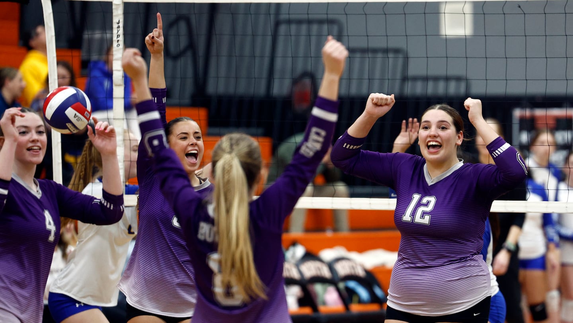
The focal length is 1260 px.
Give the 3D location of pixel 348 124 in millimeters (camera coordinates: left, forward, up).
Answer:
(-953, 19281, 569)

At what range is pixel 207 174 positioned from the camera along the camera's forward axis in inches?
337

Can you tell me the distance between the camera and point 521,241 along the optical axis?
44.7 feet

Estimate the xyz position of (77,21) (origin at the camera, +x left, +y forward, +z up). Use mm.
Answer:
(3229, 19453, 2153)

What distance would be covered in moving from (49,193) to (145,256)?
72cm

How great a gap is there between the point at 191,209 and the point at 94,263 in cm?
368

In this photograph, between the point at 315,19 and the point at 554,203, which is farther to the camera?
the point at 315,19

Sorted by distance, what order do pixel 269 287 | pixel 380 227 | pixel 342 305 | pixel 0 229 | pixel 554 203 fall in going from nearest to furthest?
1. pixel 269 287
2. pixel 0 229
3. pixel 554 203
4. pixel 342 305
5. pixel 380 227

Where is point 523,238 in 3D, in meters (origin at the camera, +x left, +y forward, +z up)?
(-2.56, 13.61, -0.83)

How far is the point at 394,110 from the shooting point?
19156 mm

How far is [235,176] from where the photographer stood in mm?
4906

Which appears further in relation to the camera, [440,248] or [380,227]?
[380,227]

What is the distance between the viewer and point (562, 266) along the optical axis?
14.2 meters

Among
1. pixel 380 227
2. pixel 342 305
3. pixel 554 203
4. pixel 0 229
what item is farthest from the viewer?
pixel 380 227

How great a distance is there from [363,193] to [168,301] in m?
11.2

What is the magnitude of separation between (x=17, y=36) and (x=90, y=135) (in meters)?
12.8

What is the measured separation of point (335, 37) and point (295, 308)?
25.2 feet

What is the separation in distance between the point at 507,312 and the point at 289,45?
11.0 meters

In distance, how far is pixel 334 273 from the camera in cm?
1384

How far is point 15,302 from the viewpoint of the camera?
6.76 meters

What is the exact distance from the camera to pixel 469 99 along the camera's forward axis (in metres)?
7.11

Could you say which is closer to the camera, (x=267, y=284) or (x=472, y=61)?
(x=267, y=284)

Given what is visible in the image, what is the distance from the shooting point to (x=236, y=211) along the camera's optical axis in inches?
190
